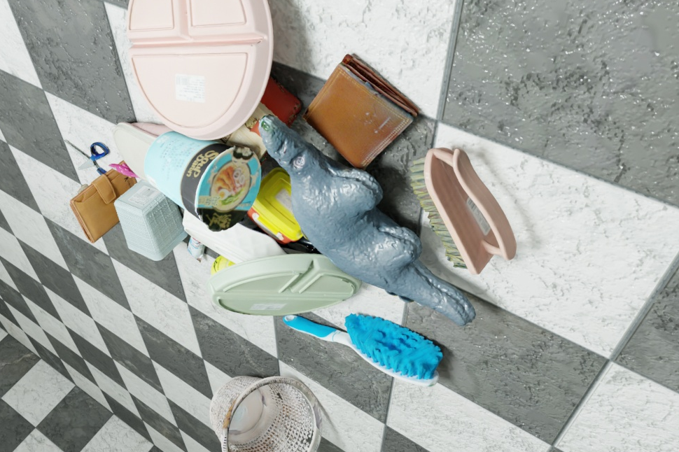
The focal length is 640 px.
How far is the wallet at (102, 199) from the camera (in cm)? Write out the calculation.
Opposite edges: (80, 224), (134, 177)
Real size across the view ≈ 13.1 cm
Apparent size = √((134 − 80)² + (224 − 177)²) = 72 px
Distance = focal length × real size / apparent size = 640 × 13.1 / 72 = 116.4 cm
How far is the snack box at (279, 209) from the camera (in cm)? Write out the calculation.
Opposite edges: (270, 170), (288, 243)
Real size across the view ≈ 10.3 cm
Apparent size = √((288 − 270)² + (243 − 170)²) = 75 px
Distance = focal length × real size / apparent size = 640 × 10.3 / 75 = 87.9 cm
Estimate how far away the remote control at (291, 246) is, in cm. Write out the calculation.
Opposite edges: (254, 228), (319, 253)
Real size across the view ≈ 10.5 cm
Apparent size = √((319 − 254)² + (253 − 228)²) = 70 px
Distance = focal length × real size / apparent size = 640 × 10.5 / 70 = 96.0 cm
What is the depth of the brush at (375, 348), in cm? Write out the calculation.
Opposite edges: (289, 314), (434, 384)
Real size across the view ≈ 25.8 cm
Apparent size = √((434 − 289)² + (384 − 314)²) = 161 px
Distance = focal length × real size / apparent size = 640 × 25.8 / 161 = 102.6 cm
